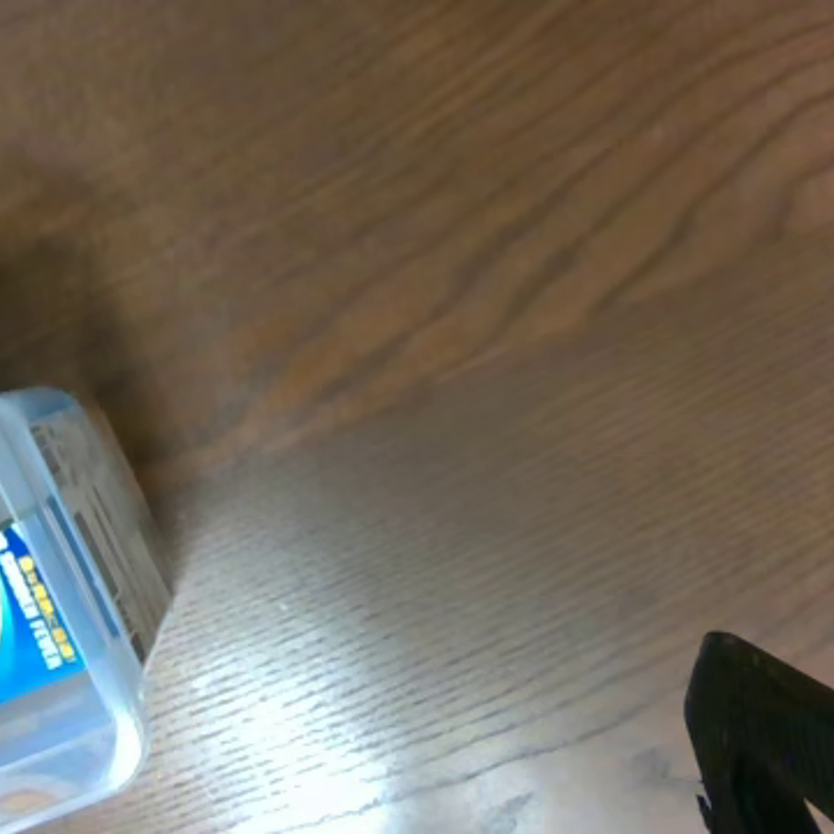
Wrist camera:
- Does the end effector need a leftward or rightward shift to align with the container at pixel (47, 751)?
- Left.
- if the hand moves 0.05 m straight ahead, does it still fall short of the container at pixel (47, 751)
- Yes.
